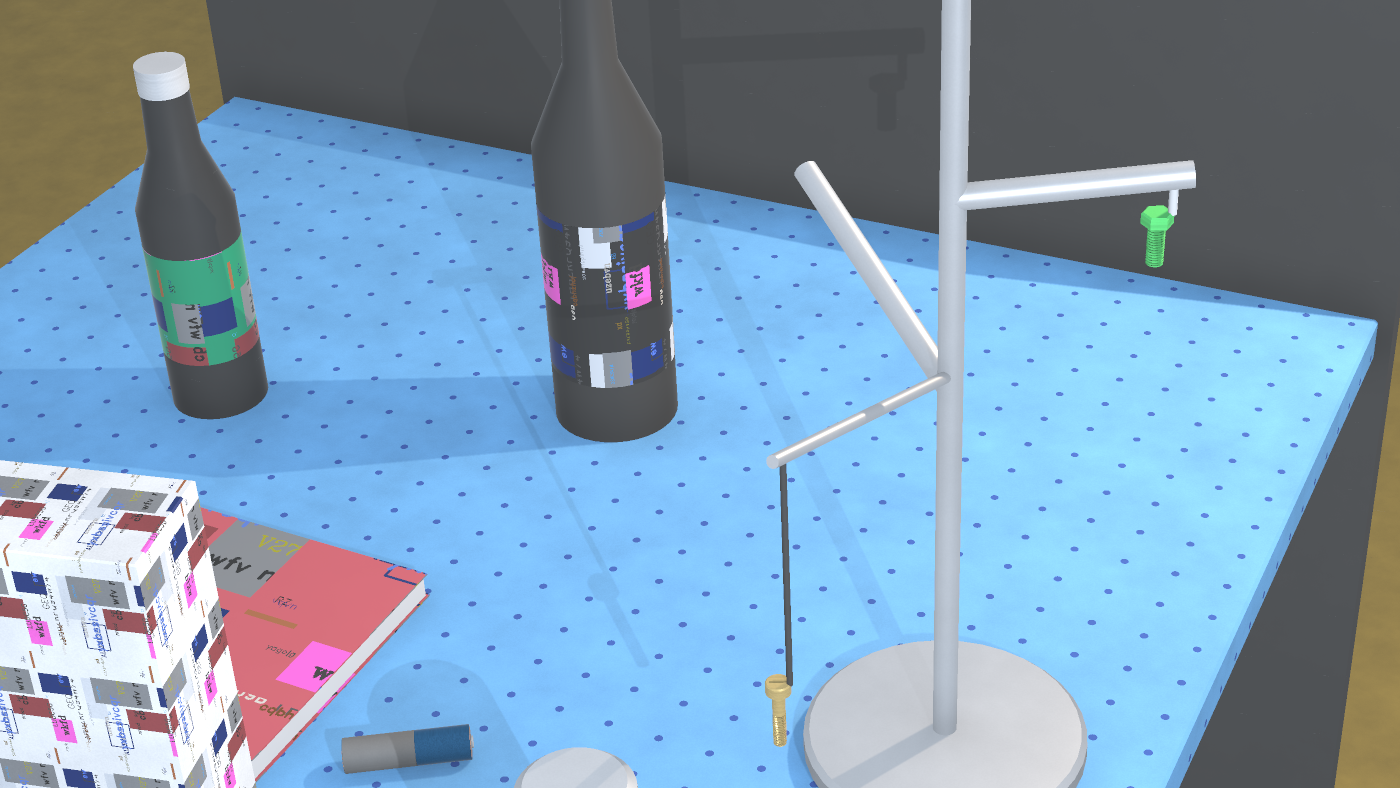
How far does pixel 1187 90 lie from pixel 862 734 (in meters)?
0.521

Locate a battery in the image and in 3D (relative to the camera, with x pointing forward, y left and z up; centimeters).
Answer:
(407,748), at (120.9, 14.8, -17.9)

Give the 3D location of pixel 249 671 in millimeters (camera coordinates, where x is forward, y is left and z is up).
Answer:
(1265, 239, -147)

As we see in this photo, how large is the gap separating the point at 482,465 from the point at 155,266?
0.231 m

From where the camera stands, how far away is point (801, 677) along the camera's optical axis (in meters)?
1.265

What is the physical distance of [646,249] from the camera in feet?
4.561

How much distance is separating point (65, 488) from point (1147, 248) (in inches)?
18.49

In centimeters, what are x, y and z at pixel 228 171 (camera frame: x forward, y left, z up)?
(176.7, 34.9, 16.5)

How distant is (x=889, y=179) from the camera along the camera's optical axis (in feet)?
5.375

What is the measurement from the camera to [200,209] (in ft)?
4.654

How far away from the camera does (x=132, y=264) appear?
5.445ft

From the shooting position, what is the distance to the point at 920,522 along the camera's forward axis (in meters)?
1.373

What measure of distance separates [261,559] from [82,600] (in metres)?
0.424

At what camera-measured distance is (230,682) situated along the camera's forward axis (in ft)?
3.294

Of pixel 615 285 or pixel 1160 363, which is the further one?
pixel 1160 363

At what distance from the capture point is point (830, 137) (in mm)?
1642

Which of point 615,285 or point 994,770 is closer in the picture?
point 994,770

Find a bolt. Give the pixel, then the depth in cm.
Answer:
(778,695), 102.1 cm

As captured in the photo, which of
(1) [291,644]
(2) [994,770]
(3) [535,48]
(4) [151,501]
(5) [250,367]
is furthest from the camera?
(3) [535,48]
